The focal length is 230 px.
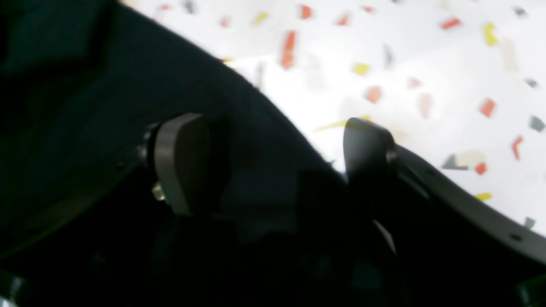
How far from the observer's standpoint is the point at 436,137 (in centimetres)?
11.3

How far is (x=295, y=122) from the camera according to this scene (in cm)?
11.6

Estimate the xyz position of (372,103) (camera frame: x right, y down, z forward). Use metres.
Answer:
(0.049, -0.025, 0.116)

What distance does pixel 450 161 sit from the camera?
112 millimetres

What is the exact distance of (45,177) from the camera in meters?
0.120

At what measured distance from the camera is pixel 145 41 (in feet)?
0.376

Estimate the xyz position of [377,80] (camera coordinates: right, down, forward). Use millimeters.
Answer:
(52, -36, 116)

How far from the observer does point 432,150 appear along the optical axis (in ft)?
0.370

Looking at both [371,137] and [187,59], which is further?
[187,59]

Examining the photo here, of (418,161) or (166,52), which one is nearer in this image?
(418,161)

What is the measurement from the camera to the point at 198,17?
0.422 ft

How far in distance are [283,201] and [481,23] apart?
128 millimetres

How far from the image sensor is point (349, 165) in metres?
0.097

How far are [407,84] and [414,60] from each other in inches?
0.48

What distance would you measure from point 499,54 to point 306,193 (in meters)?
0.115

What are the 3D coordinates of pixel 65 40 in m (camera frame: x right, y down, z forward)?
(-0.105, -0.057, 0.116)

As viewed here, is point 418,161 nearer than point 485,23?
Yes

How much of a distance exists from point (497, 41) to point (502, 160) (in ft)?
0.187

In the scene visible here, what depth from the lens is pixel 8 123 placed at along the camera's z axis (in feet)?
0.395

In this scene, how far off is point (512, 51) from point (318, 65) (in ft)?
0.301

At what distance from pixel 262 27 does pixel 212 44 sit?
0.028 m
